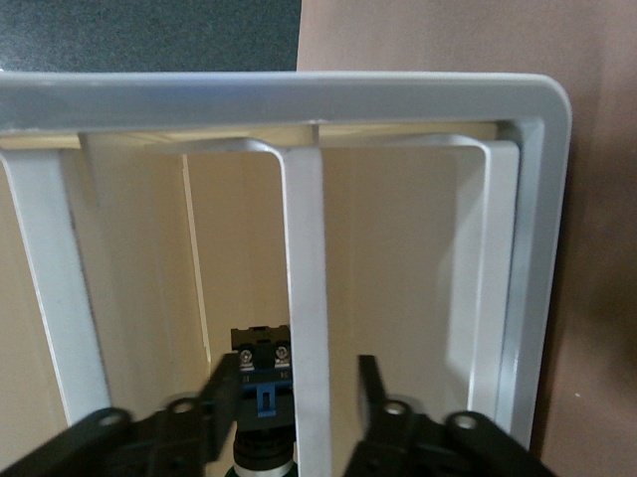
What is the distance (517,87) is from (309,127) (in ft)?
0.210

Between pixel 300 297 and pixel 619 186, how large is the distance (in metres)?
0.104

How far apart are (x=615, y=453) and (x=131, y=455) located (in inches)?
5.86

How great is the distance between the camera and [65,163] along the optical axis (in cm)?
9.6

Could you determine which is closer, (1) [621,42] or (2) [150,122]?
(2) [150,122]

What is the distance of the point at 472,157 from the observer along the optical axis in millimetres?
136

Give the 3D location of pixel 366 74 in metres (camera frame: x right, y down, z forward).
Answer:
(0.012, -0.044, 0.101)

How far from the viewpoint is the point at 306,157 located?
108 mm

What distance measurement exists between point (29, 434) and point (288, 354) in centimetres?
15.8

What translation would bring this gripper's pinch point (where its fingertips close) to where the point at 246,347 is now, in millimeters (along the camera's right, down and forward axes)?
(-24, -14, 13)

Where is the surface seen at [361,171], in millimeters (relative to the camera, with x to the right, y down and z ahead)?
(30, -53, 288)

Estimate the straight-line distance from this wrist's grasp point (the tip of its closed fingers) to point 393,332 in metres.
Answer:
0.112

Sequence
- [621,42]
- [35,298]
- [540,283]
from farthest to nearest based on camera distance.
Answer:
[35,298] > [540,283] > [621,42]

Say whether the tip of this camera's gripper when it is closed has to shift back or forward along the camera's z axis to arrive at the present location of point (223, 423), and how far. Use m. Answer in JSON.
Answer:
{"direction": "back", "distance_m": 0.028}

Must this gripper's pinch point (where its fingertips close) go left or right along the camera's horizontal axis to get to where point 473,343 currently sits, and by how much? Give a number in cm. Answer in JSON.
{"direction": "right", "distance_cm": 6.8}

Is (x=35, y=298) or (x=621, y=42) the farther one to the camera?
(x=35, y=298)

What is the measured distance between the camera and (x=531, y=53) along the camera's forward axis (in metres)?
0.146

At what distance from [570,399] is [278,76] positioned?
0.487ft

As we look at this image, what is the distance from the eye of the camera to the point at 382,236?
0.865 feet

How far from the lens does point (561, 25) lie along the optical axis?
0.133 m

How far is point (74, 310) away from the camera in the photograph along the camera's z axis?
0.103 metres

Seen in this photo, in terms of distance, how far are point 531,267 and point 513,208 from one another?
0.022 metres

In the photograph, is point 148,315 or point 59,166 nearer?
point 59,166

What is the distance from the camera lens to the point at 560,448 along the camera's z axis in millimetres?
145

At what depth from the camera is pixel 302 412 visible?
12.9 cm

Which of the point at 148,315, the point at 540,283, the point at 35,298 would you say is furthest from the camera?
the point at 35,298

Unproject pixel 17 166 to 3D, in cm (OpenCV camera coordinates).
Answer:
(-7.3, -1.8, 9.1)
